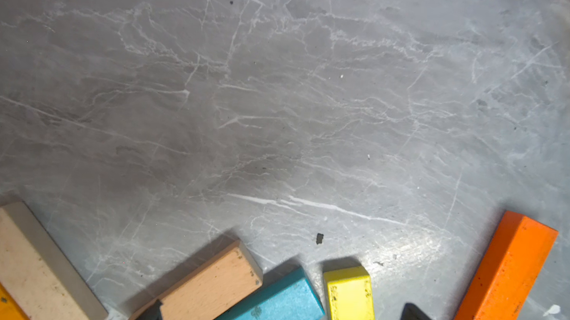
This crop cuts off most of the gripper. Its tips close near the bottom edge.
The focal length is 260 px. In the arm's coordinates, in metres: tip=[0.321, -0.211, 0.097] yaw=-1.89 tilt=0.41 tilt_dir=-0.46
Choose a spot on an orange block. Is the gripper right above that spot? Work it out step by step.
Orange block: pixel (521, 244)
Where the gripper would land: (276, 243)
Gap right in the picture ≈ 0.162 m
Gap up in the picture ≈ 0.000 m
Picture right, in the arm's axes = (cos(yaw), sin(yaw)) = (cos(-1.89), sin(-1.89)) = (-0.314, -0.949)
Picture up, in the arm's axes = (-sin(yaw), cos(yaw)) = (0.949, -0.314)
Move = gap right * picture right + gap up * picture up = 0.162 * (-0.314, -0.949) + 0.000 * (0.949, -0.314) = (-0.051, -0.154) m
New position = tip + move = (0.321, -0.211) + (-0.051, -0.154) = (0.270, -0.365) m
Distance to move = sqrt((-0.051)^2 + (-0.154)^2) = 0.162 m
Lined up (within 0.02 m)? 0.162 >= 0.02, so no
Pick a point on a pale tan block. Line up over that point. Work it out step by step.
Pale tan block: pixel (13, 244)
Where the gripper would land: (276, 243)
Gap right in the picture ≈ -0.156 m
Gap up in the picture ≈ 0.006 m
Picture right, in the arm's axes = (cos(yaw), sin(yaw)) = (cos(-1.89), sin(-1.89)) = (-0.314, -0.949)
Picture up, in the arm's axes = (-sin(yaw), cos(yaw)) = (0.949, -0.314)
Move = gap right * picture right + gap up * picture up = -0.156 * (-0.314, -0.949) + 0.006 * (0.949, -0.314) = (0.055, 0.146) m
New position = tip + move = (0.321, -0.211) + (0.055, 0.146) = (0.376, -0.065) m
Distance to move = sqrt(0.055^2 + 0.146^2) = 0.156 m
Lined up already (within 0.02 m)? 0.156 >= 0.02, so no
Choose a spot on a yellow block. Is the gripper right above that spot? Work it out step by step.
Yellow block: pixel (349, 283)
Where the gripper would land: (276, 243)
Gap right in the picture ≈ 0.047 m
Gap up in the picture ≈ -0.021 m
Picture right, in the arm's axes = (cos(yaw), sin(yaw)) = (cos(-1.89), sin(-1.89)) = (-0.314, -0.949)
Picture up, in the arm's axes = (-sin(yaw), cos(yaw)) = (0.949, -0.314)
Move = gap right * picture right + gap up * picture up = 0.047 * (-0.314, -0.949) + (-0.021) * (0.949, -0.314) = (-0.035, -0.038) m
New position = tip + move = (0.321, -0.211) + (-0.035, -0.038) = (0.286, -0.249) m
Distance to move = sqrt((-0.035)^2 + (-0.038)^2) = 0.052 m
Lined up (within 0.02 m)? 0.052 >= 0.02, so no
